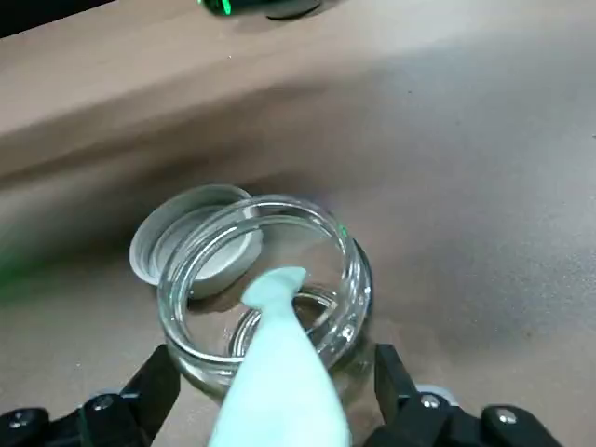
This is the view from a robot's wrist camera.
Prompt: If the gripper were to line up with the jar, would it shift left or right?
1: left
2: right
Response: 1

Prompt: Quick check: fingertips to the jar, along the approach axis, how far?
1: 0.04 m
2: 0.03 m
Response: 1

